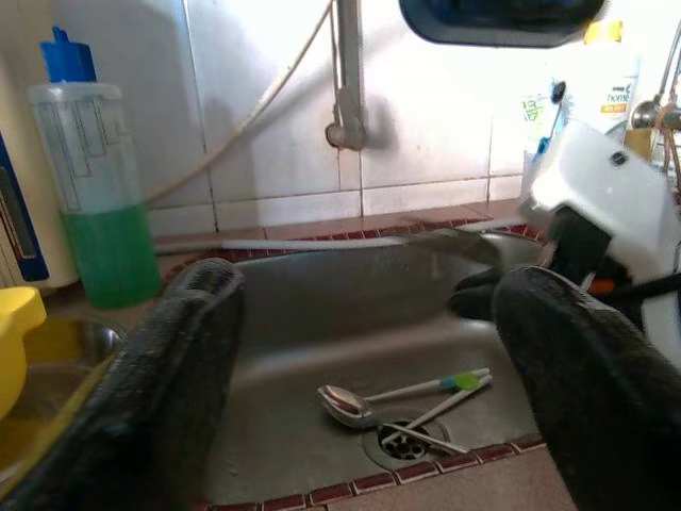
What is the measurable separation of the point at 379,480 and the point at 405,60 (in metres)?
0.497

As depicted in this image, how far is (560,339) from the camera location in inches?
3.02

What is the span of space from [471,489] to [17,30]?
1.340 ft

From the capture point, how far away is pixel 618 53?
0.530 metres

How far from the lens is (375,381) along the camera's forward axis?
49.3 centimetres

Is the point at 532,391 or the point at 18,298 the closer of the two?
the point at 532,391

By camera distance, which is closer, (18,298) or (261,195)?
(18,298)

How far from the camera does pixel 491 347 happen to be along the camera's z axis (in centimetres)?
53.2

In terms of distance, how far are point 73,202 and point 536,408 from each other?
336 millimetres

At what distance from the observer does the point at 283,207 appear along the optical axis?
547mm

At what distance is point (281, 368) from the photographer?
0.496m

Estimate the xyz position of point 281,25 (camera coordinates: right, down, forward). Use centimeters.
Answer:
(-7.0, -26.4, 48.0)

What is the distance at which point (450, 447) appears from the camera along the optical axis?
39.7 cm

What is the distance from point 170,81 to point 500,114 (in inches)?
17.04

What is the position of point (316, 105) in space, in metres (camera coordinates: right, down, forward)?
(-0.033, -0.185, 0.519)

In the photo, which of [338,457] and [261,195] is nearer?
[338,457]

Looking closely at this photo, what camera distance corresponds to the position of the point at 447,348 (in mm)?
538
